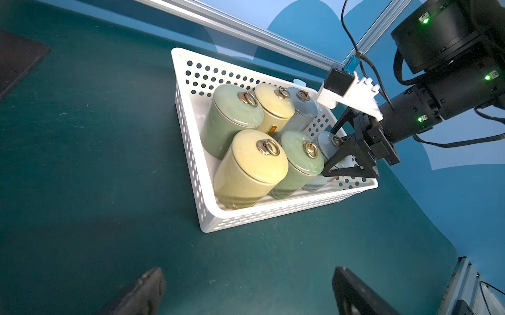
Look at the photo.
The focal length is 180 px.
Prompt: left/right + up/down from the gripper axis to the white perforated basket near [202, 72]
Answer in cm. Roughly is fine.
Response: 8 cm left and 9 cm up

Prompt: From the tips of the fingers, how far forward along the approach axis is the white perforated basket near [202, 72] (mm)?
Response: 273 mm

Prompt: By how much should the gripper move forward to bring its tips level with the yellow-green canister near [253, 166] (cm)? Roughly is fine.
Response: 12 cm

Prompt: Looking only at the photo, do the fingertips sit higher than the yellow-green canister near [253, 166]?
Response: no

